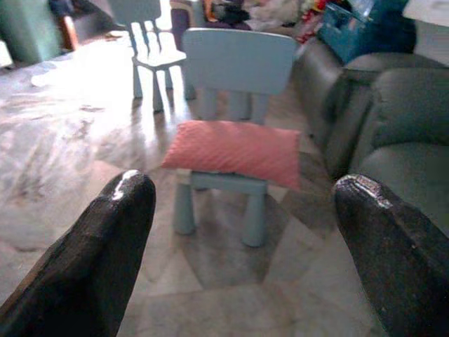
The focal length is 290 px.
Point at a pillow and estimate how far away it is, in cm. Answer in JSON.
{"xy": [247, 149], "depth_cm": 85.4}
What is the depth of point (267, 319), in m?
0.82
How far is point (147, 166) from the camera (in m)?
1.30
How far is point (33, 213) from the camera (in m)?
1.08
